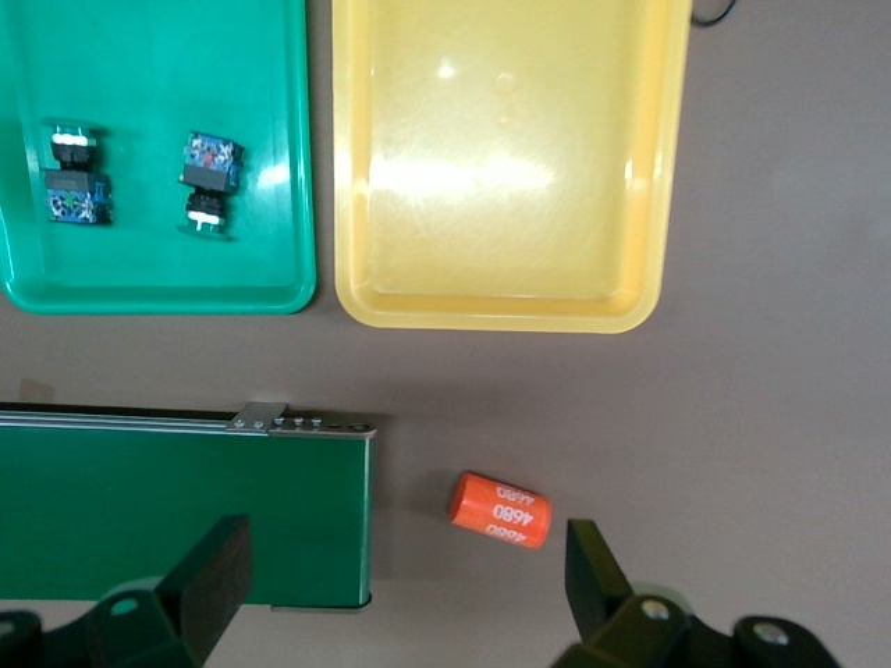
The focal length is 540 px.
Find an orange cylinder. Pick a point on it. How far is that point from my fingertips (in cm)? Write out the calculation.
Where the fingertips would meet: at (413, 532), depth ≈ 16.4 cm
Orange cylinder: at (503, 511), depth ≈ 46.8 cm
Ahead = object depth - fingertip depth = 46.8 - 16.4 = 30.4 cm
Right of the fingertips ≈ 5.8 cm
Down from the fingertips ≈ 9.3 cm
Total distance = sqrt(ahead^2 + right^2 + down^2) = sqrt(30.4^2 + 5.8^2 + 9.3^2) = 32.3 cm
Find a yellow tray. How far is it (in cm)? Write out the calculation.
Pixel: (506, 128)
Edges: (336, 166), (673, 166)
Size in the image = 673 - 336 = 337 px
Real size ≈ 26.5 cm
Distance from the camera = focal length * real size / size in the image = 540 * 26.5 / 337 = 42.5 cm
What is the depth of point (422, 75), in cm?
42.8
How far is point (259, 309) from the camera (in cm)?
44.1
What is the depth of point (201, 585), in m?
0.12
